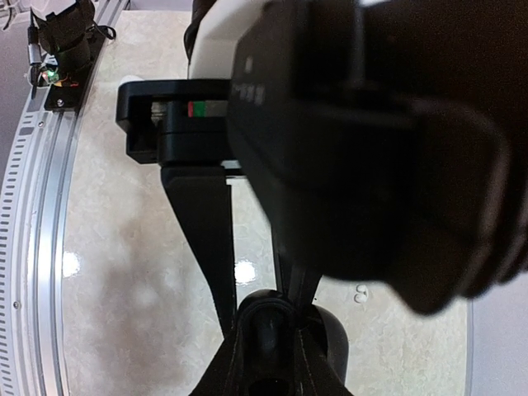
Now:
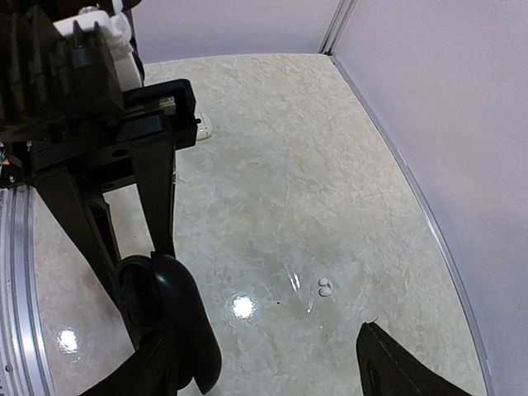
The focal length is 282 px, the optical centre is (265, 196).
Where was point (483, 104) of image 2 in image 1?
out of view
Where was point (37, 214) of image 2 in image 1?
[81, 147]
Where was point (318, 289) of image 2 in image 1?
[355, 294]
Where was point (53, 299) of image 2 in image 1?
[82, 242]
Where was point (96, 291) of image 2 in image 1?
[133, 245]
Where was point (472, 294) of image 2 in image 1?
[478, 334]
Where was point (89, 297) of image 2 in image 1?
[123, 250]
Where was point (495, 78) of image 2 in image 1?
out of view
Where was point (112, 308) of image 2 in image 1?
[147, 267]
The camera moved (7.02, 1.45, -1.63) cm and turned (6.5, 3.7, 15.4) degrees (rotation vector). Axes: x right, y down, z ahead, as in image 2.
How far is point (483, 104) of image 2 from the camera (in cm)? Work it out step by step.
In image 1: out of view, so can't triangulate
Estimated depth ≈ 37.1 cm
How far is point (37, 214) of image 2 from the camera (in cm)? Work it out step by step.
In image 1: (81, 147)
Lens distortion: too large to triangulate
Estimated depth ≈ 35.0 cm
